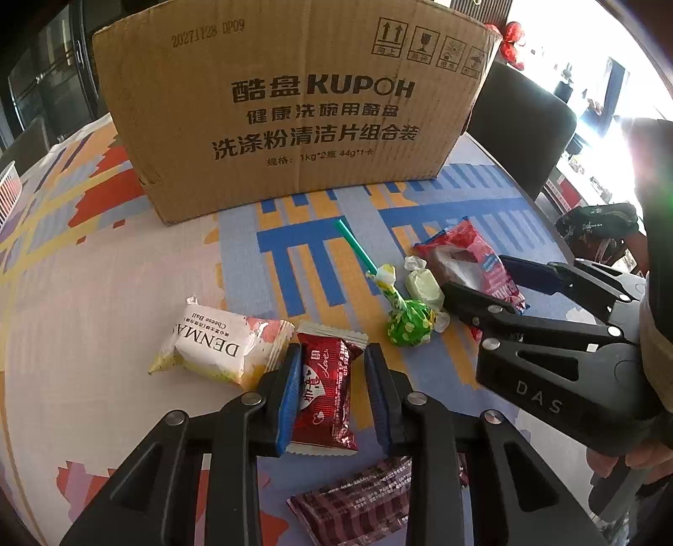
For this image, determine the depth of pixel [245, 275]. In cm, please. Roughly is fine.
around 15 centimeters
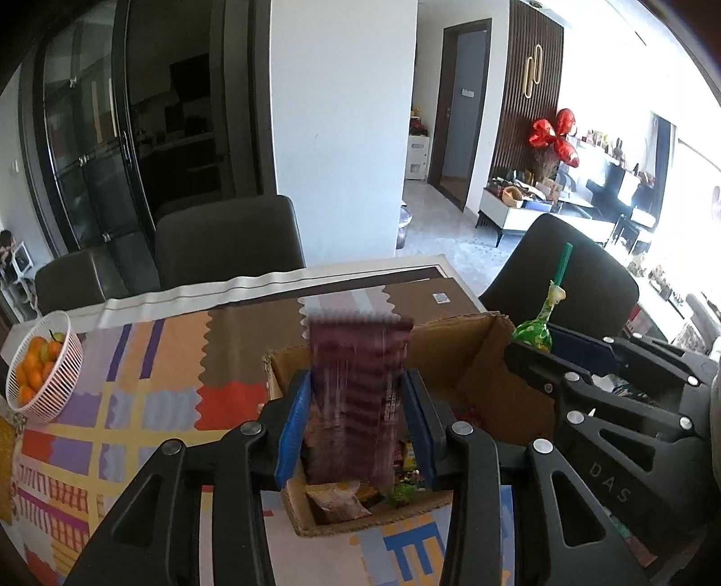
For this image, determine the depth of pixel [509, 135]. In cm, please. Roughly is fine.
around 185 centimeters
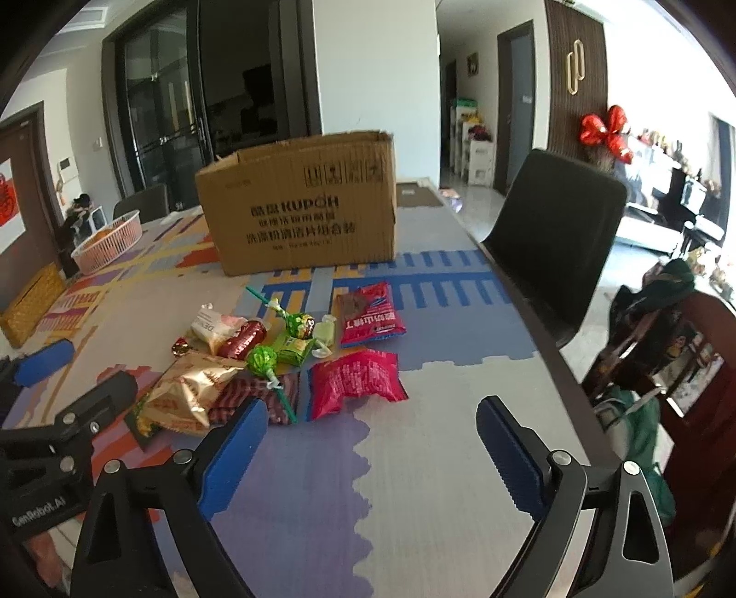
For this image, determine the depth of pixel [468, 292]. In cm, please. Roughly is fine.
around 30 centimeters
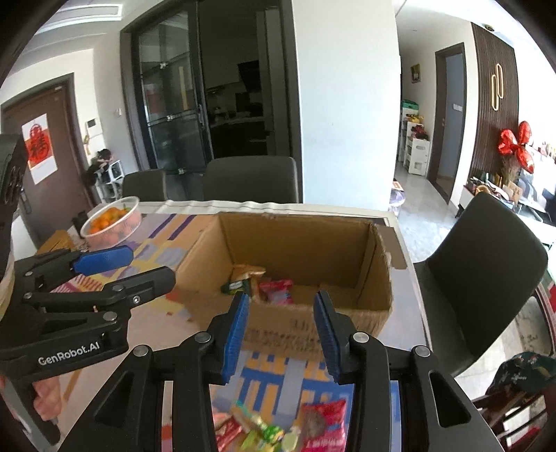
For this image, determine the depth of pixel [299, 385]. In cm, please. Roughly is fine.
around 24 centimeters
